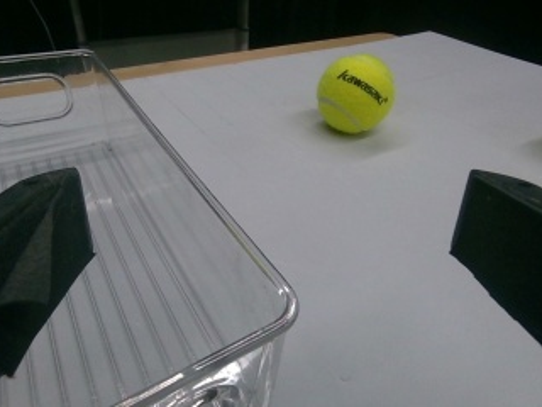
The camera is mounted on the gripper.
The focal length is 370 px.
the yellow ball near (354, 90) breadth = 6 centimeters.
